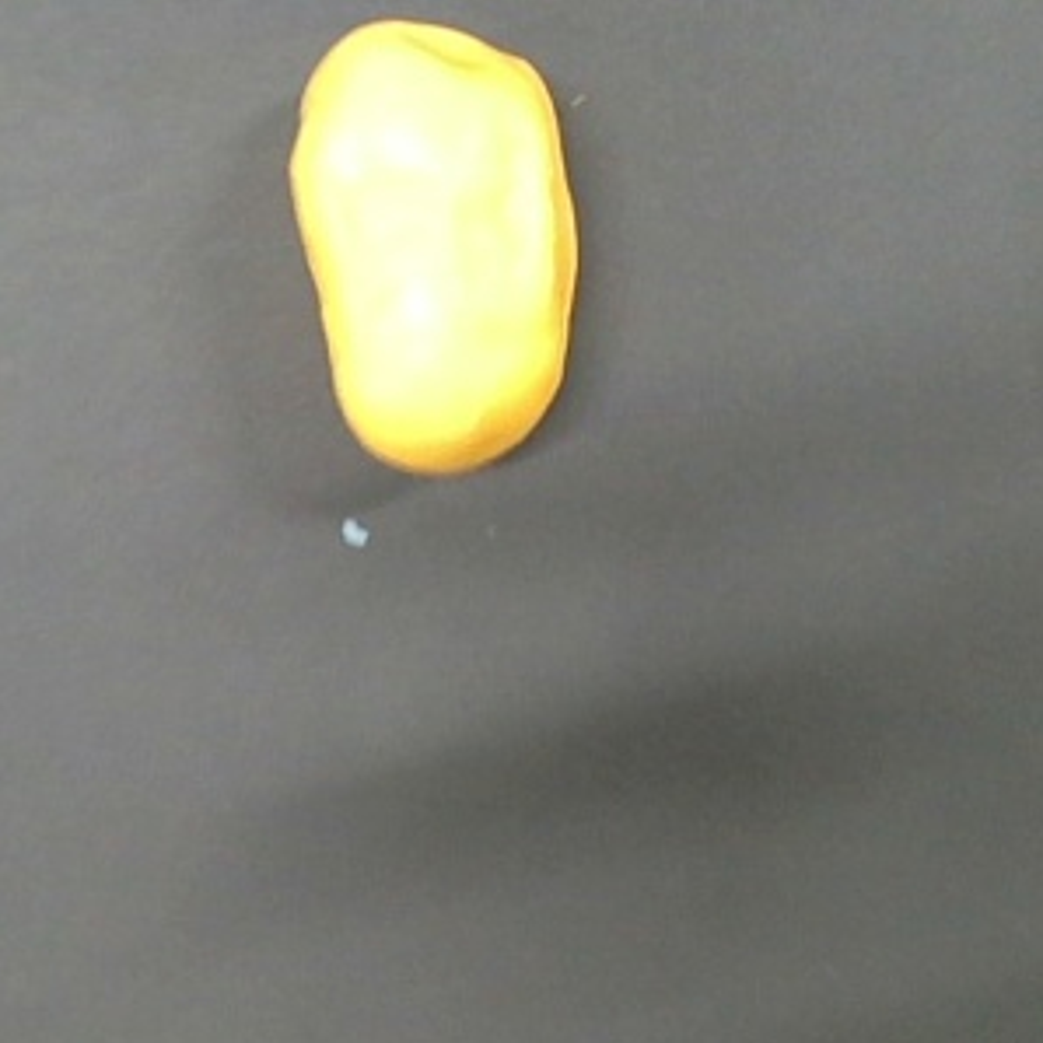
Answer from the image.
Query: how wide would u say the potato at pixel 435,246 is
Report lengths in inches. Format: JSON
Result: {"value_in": 2.3}
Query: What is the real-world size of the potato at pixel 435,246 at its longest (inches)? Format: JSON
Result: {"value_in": 3.7}
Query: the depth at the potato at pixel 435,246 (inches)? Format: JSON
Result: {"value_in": 11.0}
